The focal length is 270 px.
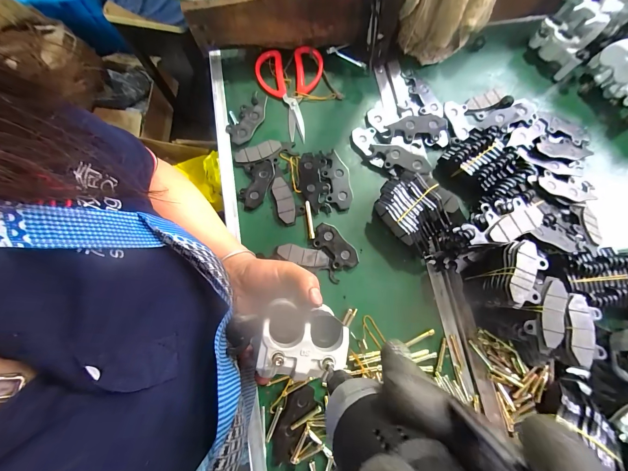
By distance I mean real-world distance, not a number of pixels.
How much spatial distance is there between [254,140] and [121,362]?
34.9 centimetres

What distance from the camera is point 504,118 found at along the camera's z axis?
1.394 ft

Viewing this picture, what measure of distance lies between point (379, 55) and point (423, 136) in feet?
0.534

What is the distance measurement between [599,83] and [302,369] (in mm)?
615

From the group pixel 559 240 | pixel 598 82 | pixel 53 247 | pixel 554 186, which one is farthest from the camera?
pixel 598 82

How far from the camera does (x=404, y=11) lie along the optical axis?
1.263 ft

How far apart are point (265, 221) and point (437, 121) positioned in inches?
11.85

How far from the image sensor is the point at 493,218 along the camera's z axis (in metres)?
0.315

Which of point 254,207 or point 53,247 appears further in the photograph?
point 254,207

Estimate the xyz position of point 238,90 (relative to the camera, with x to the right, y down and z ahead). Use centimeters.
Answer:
(-12.4, -23.7, 44.9)

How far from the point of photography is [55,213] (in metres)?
0.152

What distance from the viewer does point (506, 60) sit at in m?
0.468

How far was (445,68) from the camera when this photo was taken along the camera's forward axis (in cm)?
45.7

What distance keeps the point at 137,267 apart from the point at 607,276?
515mm

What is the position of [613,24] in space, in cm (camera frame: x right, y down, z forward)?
(46.9, -33.1, 43.0)

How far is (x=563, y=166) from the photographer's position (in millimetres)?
407

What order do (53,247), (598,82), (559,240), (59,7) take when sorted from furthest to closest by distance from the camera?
(59,7)
(598,82)
(559,240)
(53,247)

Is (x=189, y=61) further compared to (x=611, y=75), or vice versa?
(x=189, y=61)

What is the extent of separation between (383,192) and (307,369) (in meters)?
0.253

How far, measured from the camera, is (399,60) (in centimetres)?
45.0

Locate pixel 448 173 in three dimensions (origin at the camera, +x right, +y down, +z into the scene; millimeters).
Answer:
(198, -91, 406)

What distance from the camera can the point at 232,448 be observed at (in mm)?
198

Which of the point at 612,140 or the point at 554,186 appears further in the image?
the point at 612,140
